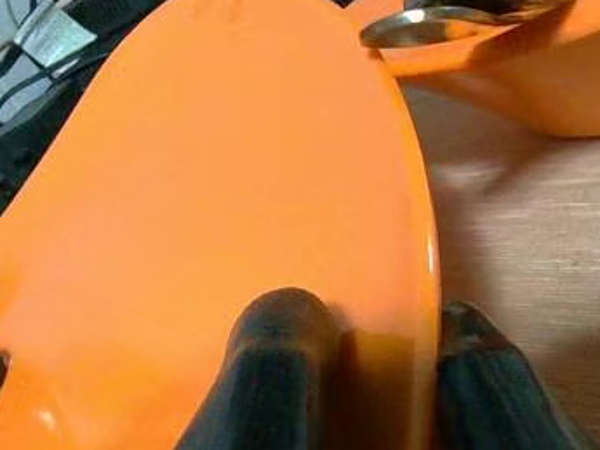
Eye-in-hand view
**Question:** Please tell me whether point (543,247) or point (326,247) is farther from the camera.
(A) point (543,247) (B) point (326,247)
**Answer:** A

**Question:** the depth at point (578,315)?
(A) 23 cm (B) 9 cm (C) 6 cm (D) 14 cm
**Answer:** D

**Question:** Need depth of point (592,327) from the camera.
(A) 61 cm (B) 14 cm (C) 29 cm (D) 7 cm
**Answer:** B

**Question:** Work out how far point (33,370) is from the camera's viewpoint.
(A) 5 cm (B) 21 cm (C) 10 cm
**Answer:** B

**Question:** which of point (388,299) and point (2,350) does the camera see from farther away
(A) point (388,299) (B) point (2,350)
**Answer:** B

